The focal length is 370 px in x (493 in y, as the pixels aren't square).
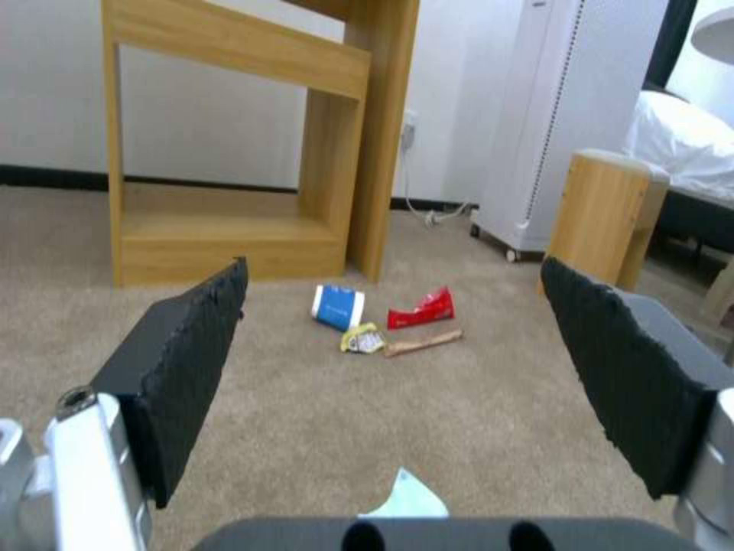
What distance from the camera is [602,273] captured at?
1.211m

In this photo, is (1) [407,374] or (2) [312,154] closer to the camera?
(1) [407,374]

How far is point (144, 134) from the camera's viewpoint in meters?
1.329

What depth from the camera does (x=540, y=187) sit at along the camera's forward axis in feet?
5.091

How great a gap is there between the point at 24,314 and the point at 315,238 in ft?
2.175

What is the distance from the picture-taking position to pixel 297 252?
3.560 feet

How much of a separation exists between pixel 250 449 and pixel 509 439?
532 mm

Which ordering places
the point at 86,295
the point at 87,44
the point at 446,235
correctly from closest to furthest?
the point at 86,295, the point at 87,44, the point at 446,235

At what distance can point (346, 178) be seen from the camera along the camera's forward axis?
1081 mm

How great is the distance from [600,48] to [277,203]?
1.306m

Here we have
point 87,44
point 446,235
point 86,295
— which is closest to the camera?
point 86,295

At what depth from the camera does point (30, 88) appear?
1.156 metres

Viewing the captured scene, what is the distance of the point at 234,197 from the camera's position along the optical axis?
123.4 centimetres

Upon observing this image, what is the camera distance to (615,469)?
0.797 meters

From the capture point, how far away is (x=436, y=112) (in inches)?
74.74

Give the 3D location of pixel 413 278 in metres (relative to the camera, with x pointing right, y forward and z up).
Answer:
(0.158, 1.325, -0.010)

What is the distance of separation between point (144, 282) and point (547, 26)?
1.529 metres

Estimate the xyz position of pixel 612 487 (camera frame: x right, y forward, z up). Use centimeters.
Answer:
(50.2, 75.4, -32.9)

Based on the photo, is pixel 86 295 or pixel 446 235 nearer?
pixel 86 295

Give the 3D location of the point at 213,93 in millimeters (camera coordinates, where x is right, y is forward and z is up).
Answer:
(-587, 1392, 512)

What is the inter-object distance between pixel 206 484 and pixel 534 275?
1543mm

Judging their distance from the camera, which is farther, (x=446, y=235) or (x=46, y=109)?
(x=446, y=235)

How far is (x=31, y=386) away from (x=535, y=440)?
0.954m
